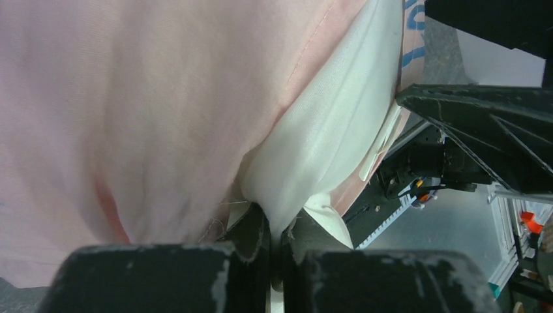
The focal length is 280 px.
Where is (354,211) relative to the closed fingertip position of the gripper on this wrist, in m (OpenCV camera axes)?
(0.126, 0.073, 0.328)

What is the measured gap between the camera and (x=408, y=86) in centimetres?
13.5

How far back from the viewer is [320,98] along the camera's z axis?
0.310ft

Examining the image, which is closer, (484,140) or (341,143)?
(341,143)

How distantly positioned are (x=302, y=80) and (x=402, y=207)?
1.702 ft

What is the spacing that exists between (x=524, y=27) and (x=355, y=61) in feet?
0.370

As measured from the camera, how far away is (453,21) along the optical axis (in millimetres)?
157

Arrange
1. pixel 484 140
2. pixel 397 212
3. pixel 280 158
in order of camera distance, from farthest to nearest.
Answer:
pixel 397 212, pixel 484 140, pixel 280 158

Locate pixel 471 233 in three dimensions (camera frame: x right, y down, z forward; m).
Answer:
(0.476, 0.192, 0.699)

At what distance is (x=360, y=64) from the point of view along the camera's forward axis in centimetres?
10.8

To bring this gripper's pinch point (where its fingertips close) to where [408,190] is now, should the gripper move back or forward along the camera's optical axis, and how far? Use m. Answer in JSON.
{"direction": "forward", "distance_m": 0.406}

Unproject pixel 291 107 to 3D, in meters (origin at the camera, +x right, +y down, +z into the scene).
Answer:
(0.004, -0.017, 0.098)

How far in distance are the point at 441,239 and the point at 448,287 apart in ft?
2.326

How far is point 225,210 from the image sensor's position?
11.9 cm

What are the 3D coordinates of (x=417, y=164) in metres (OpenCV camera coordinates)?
(0.253, 0.014, 0.523)

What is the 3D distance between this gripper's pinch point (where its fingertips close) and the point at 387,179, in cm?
41.0

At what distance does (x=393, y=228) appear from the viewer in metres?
0.539

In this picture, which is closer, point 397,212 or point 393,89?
point 393,89

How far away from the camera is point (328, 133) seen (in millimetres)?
99

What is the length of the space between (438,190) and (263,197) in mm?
621

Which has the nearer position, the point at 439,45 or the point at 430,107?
the point at 430,107

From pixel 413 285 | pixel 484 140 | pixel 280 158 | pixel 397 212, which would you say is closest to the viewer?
pixel 413 285

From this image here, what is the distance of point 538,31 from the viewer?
0.473ft

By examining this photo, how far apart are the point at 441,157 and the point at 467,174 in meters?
0.059

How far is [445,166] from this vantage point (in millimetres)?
471

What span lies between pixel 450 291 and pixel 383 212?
521 mm

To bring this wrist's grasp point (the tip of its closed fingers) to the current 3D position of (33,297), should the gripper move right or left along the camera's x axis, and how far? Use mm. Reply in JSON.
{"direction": "left", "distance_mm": 235}
